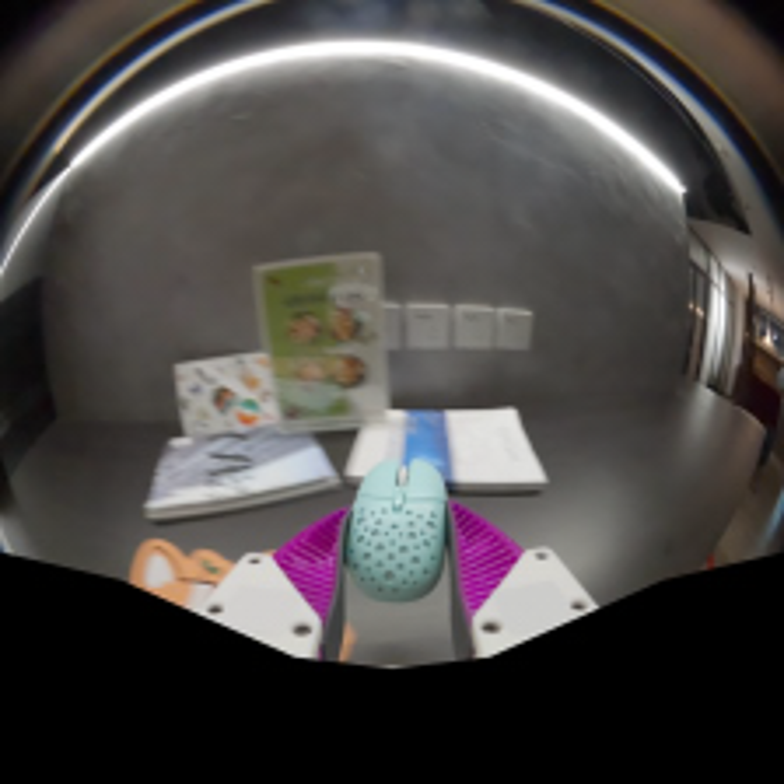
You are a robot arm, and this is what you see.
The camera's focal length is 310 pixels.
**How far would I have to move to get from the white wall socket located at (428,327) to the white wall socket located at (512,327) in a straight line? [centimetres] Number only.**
19.5

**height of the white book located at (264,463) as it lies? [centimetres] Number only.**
2.3

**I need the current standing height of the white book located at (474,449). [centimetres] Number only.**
3.2

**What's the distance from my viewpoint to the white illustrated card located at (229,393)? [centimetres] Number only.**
54.8

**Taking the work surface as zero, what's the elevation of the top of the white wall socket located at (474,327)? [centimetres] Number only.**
23.0

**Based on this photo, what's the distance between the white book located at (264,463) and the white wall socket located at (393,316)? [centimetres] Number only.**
36.1

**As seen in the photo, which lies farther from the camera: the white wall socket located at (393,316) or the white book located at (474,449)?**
white wall socket

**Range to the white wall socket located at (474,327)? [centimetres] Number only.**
62.1

